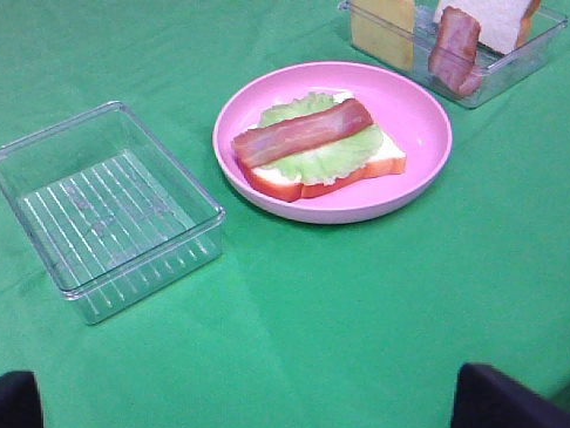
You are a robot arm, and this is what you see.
<question>If the image is turned a quarter turn counterclockwise, does the bacon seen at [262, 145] end up higher or lower than the cheese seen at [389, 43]?</question>
<answer>Lower.</answer>
<question>If the image is revealed gradually from the bottom up, which of the cheese or the bacon appears first?</question>
<answer>The bacon.</answer>
<question>If a visual-servo error is the bacon's pixel position minus the cheese's, does the x part of that error point right or left?</question>
<answer>Left.</answer>
